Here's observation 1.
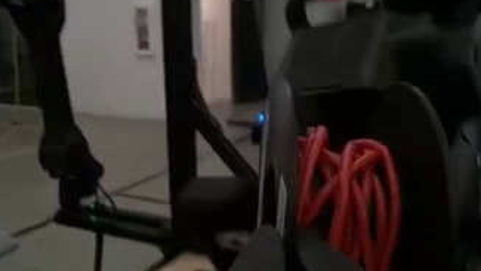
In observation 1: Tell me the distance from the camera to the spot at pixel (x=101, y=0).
5.47 m.
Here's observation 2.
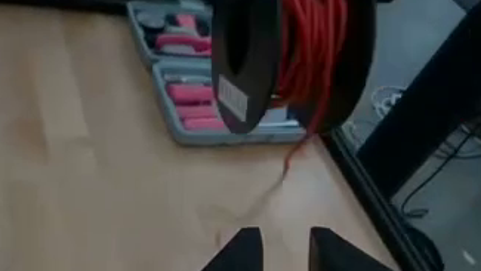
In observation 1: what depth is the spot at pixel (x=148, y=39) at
5.50 m.
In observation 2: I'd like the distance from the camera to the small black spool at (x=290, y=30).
0.15 m.
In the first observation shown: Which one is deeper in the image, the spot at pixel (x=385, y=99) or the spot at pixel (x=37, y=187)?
The spot at pixel (x=37, y=187).
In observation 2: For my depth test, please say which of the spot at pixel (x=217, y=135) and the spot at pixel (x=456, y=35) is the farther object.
The spot at pixel (x=456, y=35).
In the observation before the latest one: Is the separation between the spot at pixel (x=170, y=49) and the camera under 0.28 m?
No.
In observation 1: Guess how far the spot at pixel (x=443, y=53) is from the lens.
0.17 m.
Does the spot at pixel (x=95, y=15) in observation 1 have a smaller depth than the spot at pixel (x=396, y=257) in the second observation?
No.
